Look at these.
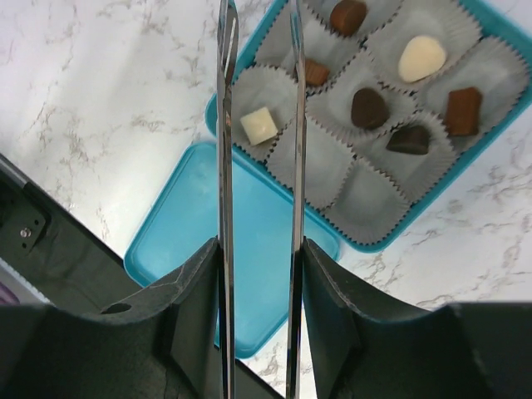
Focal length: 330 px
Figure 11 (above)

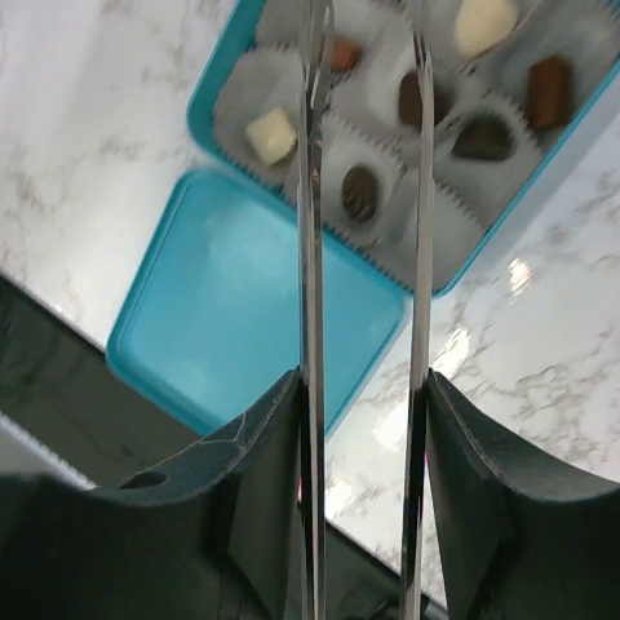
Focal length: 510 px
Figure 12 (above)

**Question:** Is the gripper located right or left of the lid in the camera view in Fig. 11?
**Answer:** right

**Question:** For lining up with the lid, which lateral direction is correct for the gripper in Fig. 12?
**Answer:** left

